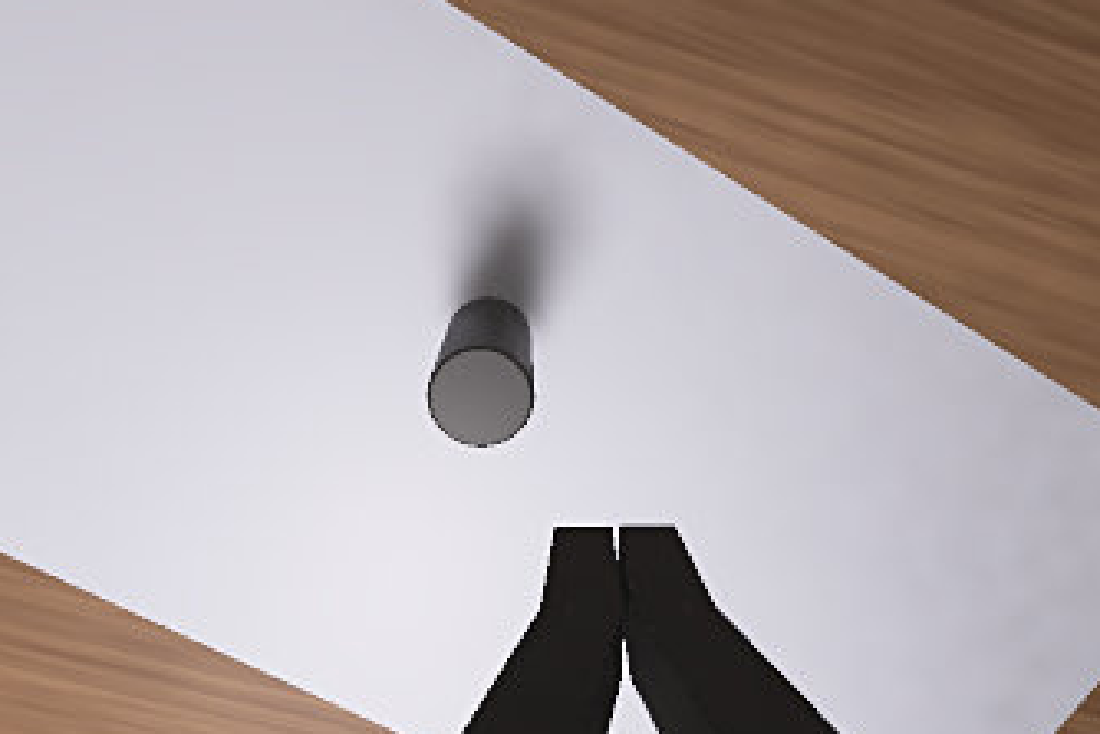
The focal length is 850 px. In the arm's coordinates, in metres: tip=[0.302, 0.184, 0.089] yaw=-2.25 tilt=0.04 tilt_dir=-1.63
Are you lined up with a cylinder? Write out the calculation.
Cylinder: at (482, 373)
Where the gripper would land: (565, 332)
Gap right in the image ≈ -0.024 m
Gap up in the image ≈ 0.005 m, ignoring height (the point only appears below the landing spot because of the viewpoint)
Image right, in the arm's axes = (cos(yaw), sin(yaw)) = (cos(-2.25), sin(-2.25)) = (-0.628, -0.778)
Image up, in the arm's axes = (-sin(yaw), cos(yaw)) = (0.778, -0.628)
Move = gap right × image right + gap up × image up = -0.024 × (-0.628, -0.778) + 0.005 × (0.778, -0.628) = (0.019, 0.016) m
New position = tip + move = (0.302, 0.184) + (0.019, 0.016) = (0.321, 0.200) m
Length of the move = √(0.019² + 0.016²) = 0.025 m
Lined up (within 0.02 m)? 0.025 ≥ 0.02, so no
